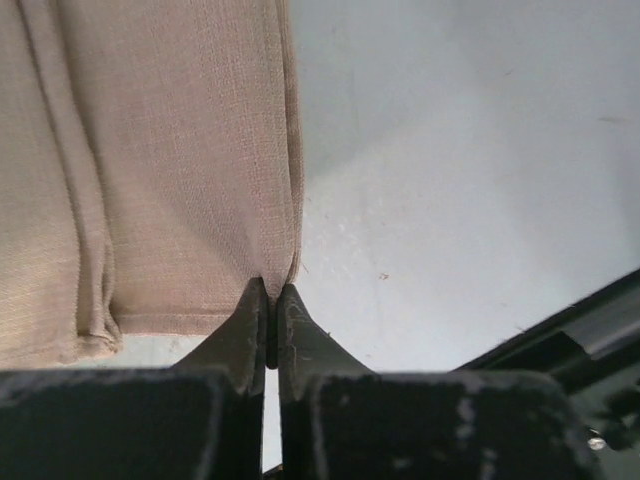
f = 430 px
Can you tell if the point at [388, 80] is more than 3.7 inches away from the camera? yes
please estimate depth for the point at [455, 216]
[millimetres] 202 millimetres
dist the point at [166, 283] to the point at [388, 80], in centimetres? 12.4 centimetres
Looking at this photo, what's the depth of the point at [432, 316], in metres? 0.220 metres
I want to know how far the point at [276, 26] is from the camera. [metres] 0.150 metres
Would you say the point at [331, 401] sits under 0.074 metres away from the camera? yes
